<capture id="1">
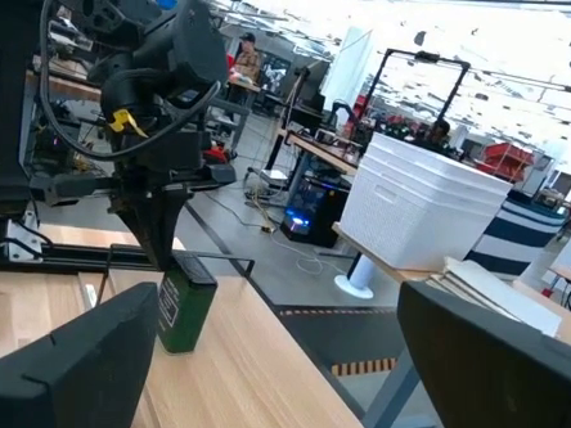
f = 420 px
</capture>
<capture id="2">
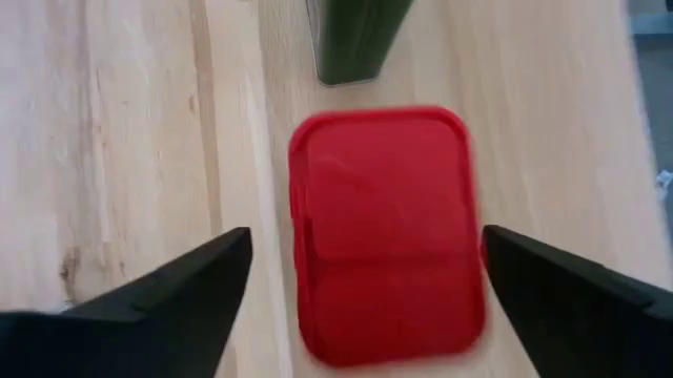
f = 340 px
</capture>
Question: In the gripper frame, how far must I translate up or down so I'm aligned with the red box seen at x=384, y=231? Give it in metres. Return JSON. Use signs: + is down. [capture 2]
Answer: {"down_m": -0.017}

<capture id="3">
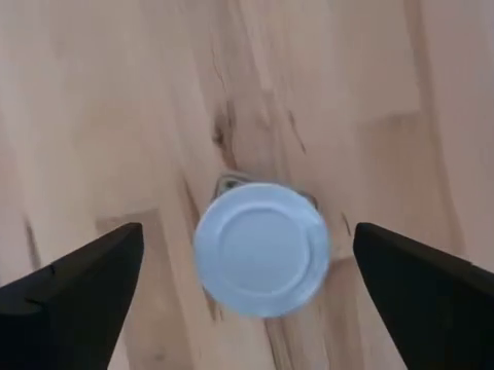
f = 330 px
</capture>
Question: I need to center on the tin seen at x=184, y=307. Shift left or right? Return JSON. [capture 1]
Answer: {"value": "left"}

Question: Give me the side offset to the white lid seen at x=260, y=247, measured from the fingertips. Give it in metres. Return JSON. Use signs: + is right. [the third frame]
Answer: {"right_m": 0.002}

